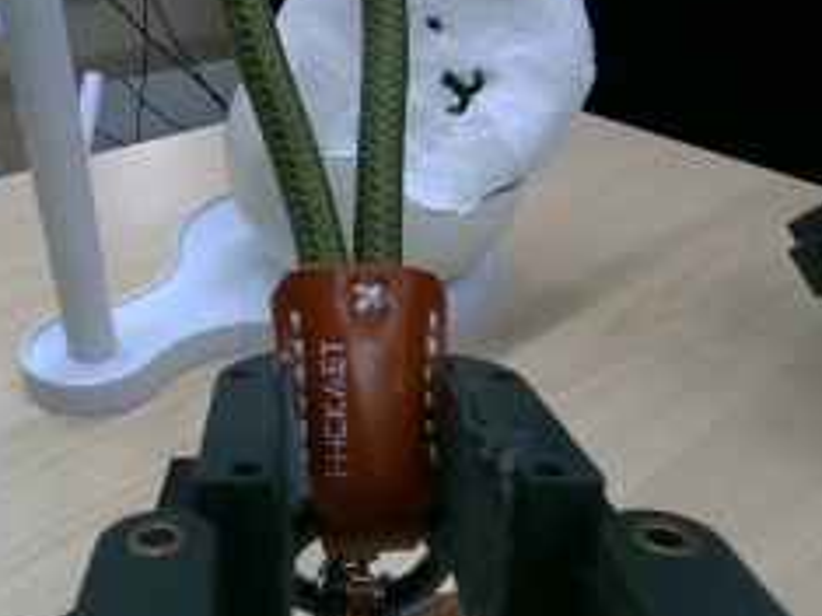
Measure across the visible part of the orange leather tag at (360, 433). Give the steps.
True span ~ 3.6 cm
Edge pixels: (360, 267), (360, 551)
Span in the image = 551 - 267 = 284 px
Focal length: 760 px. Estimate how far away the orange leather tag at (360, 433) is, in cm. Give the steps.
Distance from the camera = focal length * true span / span in the image = 760 * 3.6 / 284 = 9.6 cm
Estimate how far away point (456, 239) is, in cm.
30.8
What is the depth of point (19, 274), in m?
0.39
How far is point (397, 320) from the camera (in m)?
0.10
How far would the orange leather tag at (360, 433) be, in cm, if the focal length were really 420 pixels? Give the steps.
Distance from the camera = focal length * true span / span in the image = 420 * 3.6 / 284 = 5.3 cm
